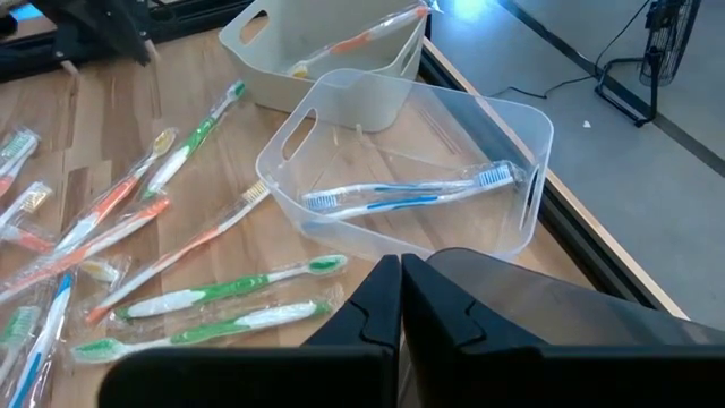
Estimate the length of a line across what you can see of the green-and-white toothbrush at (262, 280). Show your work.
Actual size ~ 18.5 cm
Opposite edges: (116, 315), (347, 260)
Size in the image = sqrt((347 - 116)**2 + (315 - 260)**2) = 237 px
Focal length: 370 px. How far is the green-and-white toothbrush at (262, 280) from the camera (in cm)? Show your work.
Distance = focal length * actual size / size in the image = 370 * 18.5 / 237 = 28.9 cm
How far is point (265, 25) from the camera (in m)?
0.440
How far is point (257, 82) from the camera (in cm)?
39.4
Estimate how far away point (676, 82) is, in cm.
167.6
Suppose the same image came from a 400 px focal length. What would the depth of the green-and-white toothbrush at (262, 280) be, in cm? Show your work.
Distance = focal length * actual size / size in the image = 400 * 18.5 / 237 = 31.2 cm
